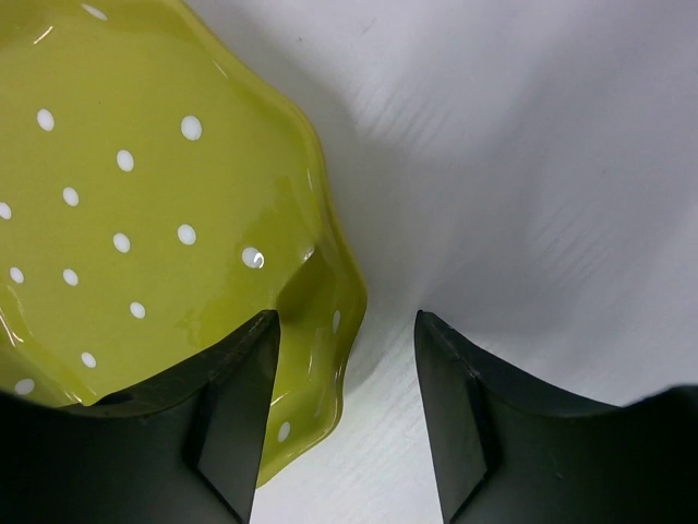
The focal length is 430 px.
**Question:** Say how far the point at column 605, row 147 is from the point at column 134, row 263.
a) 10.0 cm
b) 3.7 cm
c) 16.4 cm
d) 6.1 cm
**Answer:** c)

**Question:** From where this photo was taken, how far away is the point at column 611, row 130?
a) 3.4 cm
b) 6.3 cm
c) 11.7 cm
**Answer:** c)

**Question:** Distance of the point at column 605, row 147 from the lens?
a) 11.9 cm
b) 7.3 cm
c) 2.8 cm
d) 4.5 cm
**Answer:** a)

